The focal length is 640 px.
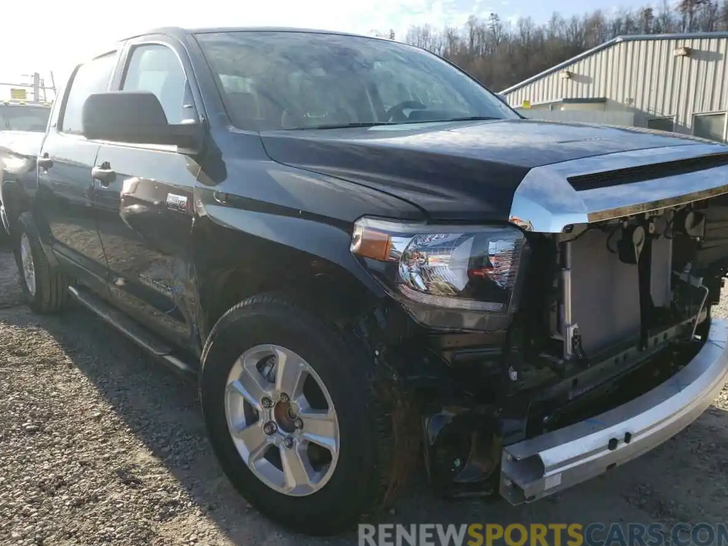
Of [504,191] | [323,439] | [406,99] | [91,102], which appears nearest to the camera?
[504,191]

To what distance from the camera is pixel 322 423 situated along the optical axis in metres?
2.16

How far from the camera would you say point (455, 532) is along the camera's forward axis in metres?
2.46

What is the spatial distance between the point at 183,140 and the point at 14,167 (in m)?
3.10

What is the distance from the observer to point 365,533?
7.85ft

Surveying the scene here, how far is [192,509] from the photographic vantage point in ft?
8.61

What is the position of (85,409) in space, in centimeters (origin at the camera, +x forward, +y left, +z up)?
(352, 153, -75)

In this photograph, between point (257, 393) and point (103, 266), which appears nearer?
point (257, 393)

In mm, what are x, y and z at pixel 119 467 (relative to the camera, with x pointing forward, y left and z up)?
(2926, 1117, -889)

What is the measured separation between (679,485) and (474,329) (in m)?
1.52

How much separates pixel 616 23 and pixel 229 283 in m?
75.5

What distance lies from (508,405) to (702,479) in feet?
4.69

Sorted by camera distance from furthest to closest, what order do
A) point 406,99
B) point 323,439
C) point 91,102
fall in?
point 406,99 → point 91,102 → point 323,439

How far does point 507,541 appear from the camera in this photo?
2422mm

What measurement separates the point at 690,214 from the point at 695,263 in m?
0.26

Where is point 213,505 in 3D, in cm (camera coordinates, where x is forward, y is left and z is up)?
(265, 62, -96)

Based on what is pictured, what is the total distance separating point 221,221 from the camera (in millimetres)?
2466

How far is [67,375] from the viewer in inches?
158

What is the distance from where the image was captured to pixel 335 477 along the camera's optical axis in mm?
2144

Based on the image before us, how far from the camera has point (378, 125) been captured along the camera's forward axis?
9.14 ft

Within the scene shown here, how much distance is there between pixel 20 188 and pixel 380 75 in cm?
317

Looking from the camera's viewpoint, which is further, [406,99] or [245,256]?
[406,99]

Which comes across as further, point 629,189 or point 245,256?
point 245,256
